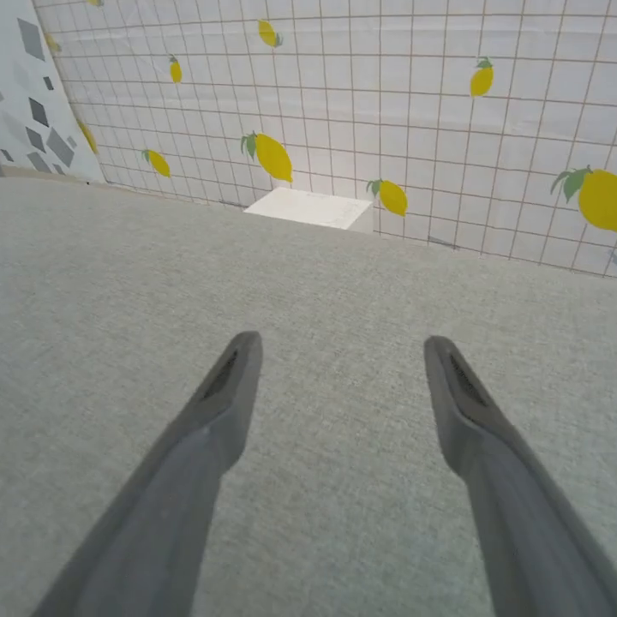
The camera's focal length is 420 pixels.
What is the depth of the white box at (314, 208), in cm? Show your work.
Real size ≈ 23.7 cm
Edges: (259, 199), (374, 218)
Size in pixels = √((374 − 259)² + (218 − 199)²) = 117 px
Depth = focal length × real size ÷ size in pixels = 420 × 23.7 ÷ 117 = 85.1 cm
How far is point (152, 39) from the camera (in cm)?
81.9
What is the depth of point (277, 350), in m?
0.175
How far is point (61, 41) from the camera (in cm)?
92.5
